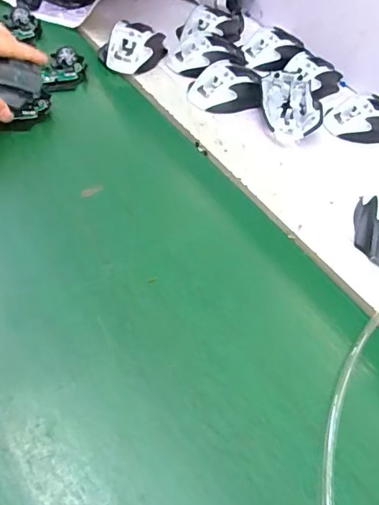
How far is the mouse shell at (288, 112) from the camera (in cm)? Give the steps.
Endpoints: (289, 72), (289, 144)
Real span ≈ 9.2 cm
Span in pixels = 144 - 72 = 72 px
Focal length ≈ 470 px
Depth = focal length · real span / span in pixels = 470 · 9.2 / 72 = 60.1 cm
